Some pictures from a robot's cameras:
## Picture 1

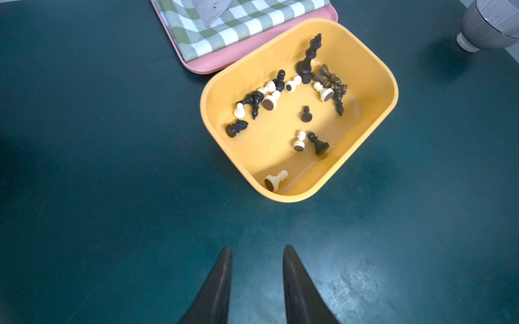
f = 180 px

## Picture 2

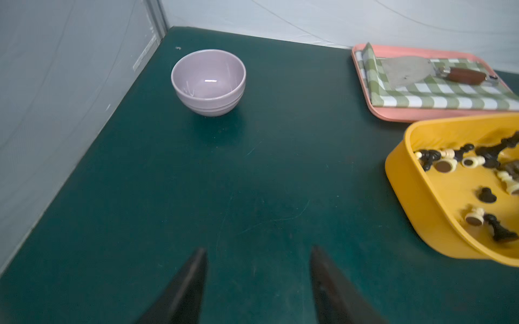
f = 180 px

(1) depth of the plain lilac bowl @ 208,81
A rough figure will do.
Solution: The plain lilac bowl @ 208,81 sits about 0.34 metres away.
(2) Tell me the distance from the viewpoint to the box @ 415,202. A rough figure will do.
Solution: It's 0.22 metres away.
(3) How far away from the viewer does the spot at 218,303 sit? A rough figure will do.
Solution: 0.19 metres.
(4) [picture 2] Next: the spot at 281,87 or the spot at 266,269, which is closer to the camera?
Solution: The spot at 266,269 is nearer the lens.
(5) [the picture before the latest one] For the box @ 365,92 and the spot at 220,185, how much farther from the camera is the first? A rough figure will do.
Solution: Depth difference is 0.04 metres.
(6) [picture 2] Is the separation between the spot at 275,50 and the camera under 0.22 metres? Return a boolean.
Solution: false
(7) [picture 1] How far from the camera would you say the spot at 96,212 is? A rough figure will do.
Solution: 0.21 metres from the camera.
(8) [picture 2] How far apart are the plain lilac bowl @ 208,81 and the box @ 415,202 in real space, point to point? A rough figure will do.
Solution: Somewhere around 0.36 metres.
